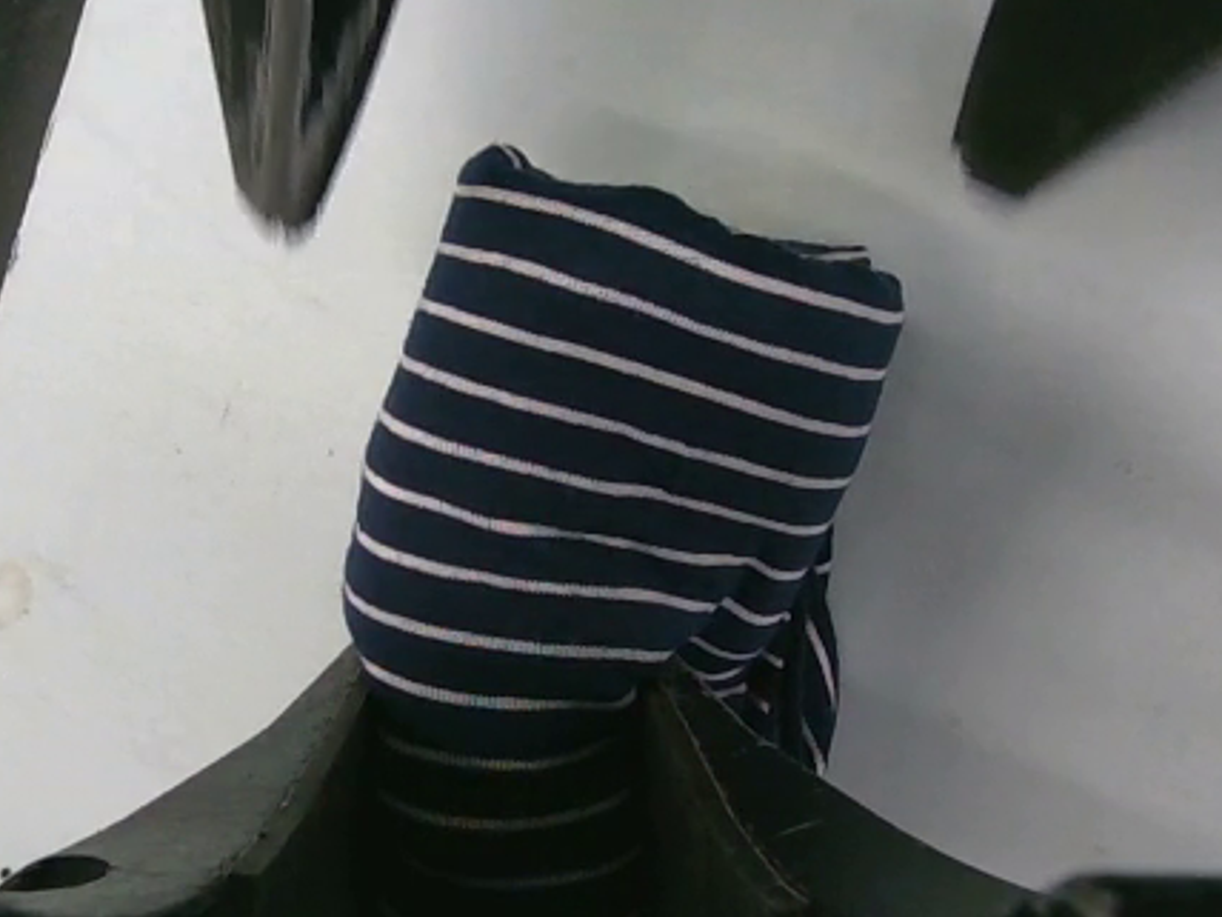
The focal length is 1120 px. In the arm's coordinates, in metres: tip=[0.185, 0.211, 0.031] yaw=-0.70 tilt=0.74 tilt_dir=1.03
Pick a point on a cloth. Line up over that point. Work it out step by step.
Cloth: pixel (623, 427)
Spot straight below the gripper: (509, 667)
Error right in the image: about 0.016 m
Error up in the image: about 0.033 m
Image right, in the arm's axes = (cos(yaw), sin(yaw)) = (cos(-0.70), sin(-0.70)) = (0.765, -0.644)
Image up, in the arm's axes = (-sin(yaw), cos(yaw)) = (0.644, 0.765)
Move = error right * image right + error up * image up = 0.016 * (0.765, -0.644) + 0.033 * (0.644, 0.765) = (0.033, 0.015) m
New position = tip + move = (0.185, 0.211) + (0.033, 0.015) = (0.218, 0.226) m
Length of the move = sqrt(0.033^2 + 0.015^2) = 0.036 m
Lined up before the move (within 0.02 m)? 0.036 >= 0.02, so no
